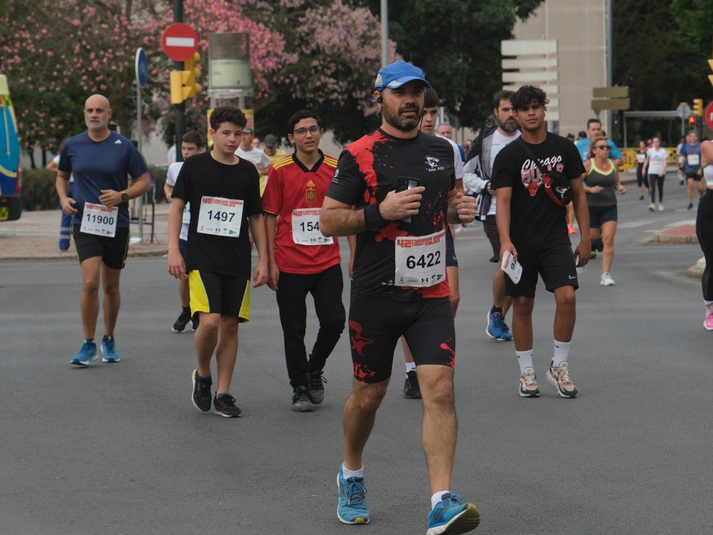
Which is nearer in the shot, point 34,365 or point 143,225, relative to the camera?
point 34,365

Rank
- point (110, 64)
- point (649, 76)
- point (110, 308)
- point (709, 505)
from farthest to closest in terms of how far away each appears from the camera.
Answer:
1. point (649, 76)
2. point (110, 64)
3. point (110, 308)
4. point (709, 505)

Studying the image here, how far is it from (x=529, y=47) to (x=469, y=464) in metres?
19.7

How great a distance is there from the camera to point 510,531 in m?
5.25

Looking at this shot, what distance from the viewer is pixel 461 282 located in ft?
52.5

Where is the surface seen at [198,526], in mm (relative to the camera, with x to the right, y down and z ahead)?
(-665, 1091, 5411)

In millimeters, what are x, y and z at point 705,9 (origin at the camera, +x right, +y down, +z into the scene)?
(12649, -9339, 46258)

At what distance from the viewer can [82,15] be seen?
3384cm

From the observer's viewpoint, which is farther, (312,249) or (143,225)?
(143,225)

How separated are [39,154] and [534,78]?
43831 millimetres

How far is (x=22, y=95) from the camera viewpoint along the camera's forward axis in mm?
33796

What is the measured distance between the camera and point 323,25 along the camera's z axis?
39642 millimetres

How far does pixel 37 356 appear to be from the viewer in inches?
414

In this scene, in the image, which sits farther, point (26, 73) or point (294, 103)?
point (294, 103)

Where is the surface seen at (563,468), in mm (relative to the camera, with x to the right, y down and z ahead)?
(1025, 992, 6304)

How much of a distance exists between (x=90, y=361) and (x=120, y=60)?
79.4ft

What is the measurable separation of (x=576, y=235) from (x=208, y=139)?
9.00 meters

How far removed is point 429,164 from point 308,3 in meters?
36.2

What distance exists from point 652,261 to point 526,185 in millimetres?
10832

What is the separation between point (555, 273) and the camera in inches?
320

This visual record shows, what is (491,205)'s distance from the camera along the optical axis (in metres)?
10.8

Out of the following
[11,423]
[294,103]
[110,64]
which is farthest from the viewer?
[294,103]

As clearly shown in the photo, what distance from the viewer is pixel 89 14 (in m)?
33.3
